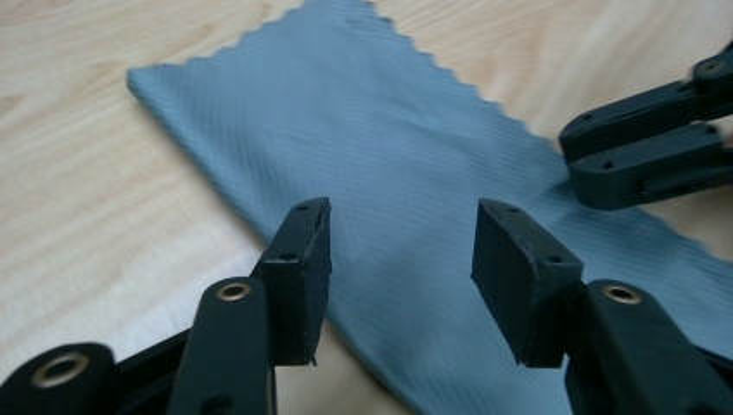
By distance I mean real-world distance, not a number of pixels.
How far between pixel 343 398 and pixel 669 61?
241 millimetres

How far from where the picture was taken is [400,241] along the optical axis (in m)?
0.132

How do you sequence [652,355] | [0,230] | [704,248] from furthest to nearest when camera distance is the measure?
[704,248] > [0,230] > [652,355]

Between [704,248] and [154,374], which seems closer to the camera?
[154,374]

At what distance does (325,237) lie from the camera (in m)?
0.092

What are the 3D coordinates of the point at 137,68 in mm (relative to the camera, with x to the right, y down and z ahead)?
(-100, -61, 163)

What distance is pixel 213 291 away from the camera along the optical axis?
0.068m

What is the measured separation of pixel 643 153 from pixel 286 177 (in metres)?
0.119

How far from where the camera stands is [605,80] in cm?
19.1

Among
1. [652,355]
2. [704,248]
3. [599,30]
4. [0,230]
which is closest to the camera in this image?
[652,355]

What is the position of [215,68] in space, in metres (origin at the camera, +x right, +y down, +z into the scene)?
(-0.068, -0.063, 0.168)

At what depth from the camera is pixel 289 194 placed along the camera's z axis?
5.42 inches

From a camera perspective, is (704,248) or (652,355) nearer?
(652,355)

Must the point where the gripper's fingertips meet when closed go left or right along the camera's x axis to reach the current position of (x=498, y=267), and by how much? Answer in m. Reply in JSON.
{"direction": "right", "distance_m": 0.020}

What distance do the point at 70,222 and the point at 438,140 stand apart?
0.137m

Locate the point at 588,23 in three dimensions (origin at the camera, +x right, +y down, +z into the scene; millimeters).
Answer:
(129, -108, 217)

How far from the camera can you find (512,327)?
0.254 ft

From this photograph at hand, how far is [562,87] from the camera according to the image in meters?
0.185

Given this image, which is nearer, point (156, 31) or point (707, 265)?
point (707, 265)

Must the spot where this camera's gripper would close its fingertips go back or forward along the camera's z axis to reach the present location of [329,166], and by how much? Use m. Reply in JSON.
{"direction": "forward", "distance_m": 0.033}

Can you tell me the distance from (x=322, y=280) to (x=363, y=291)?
3.5 cm

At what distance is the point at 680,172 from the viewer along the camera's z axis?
112mm

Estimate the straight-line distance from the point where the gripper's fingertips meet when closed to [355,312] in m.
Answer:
0.028

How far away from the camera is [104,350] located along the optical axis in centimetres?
5.7

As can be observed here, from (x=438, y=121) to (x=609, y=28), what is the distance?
0.139 metres

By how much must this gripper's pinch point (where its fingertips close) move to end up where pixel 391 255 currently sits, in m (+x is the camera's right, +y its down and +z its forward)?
(-0.001, 0.009, 0.015)

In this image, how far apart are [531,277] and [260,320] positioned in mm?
49
